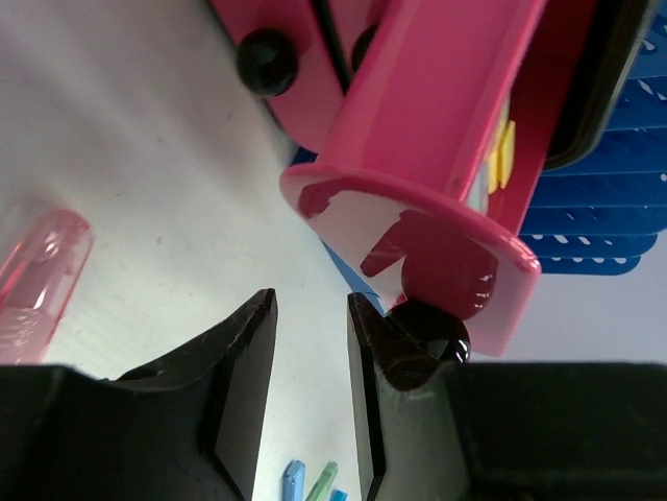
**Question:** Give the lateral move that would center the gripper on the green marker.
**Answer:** My estimate is 0.8 cm to the right.

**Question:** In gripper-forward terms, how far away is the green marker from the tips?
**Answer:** Still 2.2 cm.

